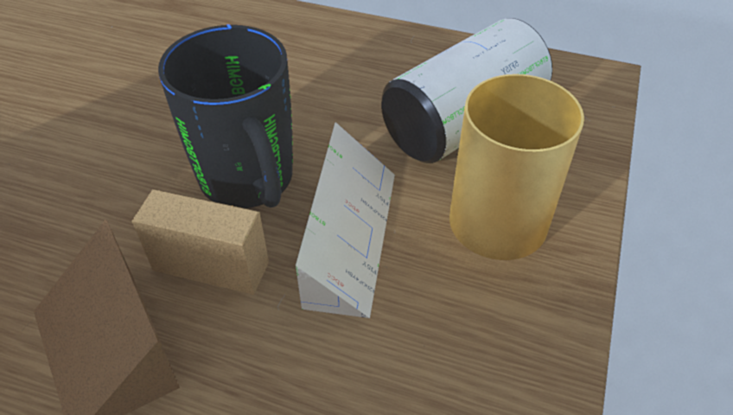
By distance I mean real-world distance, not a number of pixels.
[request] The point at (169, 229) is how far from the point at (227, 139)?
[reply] Approx. 6.5 centimeters.
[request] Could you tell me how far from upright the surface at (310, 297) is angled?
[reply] Approx. 0°.
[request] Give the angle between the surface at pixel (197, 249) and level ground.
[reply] Approx. 90°.
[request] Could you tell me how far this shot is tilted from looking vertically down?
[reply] Approx. 41°.
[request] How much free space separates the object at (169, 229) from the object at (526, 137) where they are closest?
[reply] Approx. 12.4 centimeters.
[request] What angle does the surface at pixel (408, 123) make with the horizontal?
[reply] Approx. 90°.
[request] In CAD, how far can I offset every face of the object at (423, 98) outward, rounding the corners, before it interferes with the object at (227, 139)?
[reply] Approx. 6.9 centimeters.
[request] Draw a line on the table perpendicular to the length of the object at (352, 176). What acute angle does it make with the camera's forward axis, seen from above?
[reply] Approx. 81°.
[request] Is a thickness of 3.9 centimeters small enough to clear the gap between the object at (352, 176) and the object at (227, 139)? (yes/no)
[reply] No.
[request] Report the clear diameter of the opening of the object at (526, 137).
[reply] Approx. 6.4 centimeters.
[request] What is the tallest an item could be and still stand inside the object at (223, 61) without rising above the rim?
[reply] Approx. 9.8 centimeters.
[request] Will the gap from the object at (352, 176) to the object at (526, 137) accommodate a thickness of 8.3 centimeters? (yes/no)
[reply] No.
